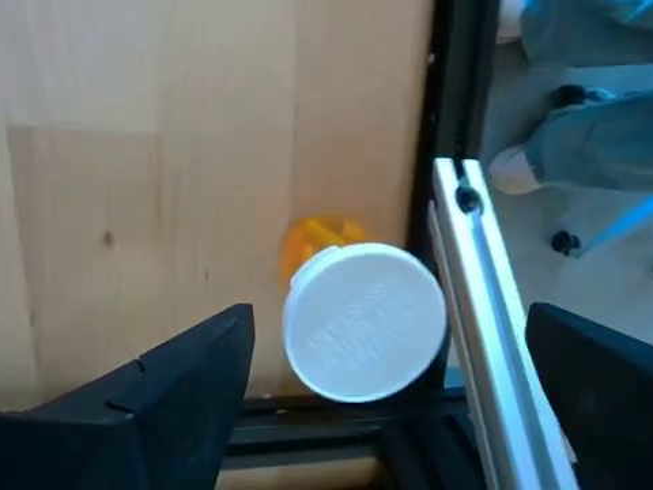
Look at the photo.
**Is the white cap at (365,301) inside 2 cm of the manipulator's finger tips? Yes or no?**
Yes.

